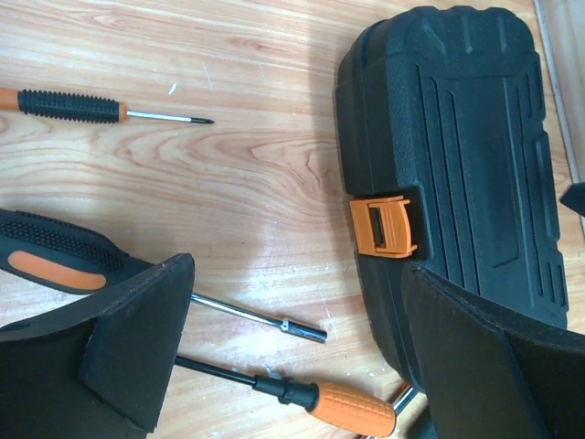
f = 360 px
Operator: fingertips—the orange-handled screwdriver @ <47, 104> distance? Give it in metres.
Robot: Approximately 0.144 m.
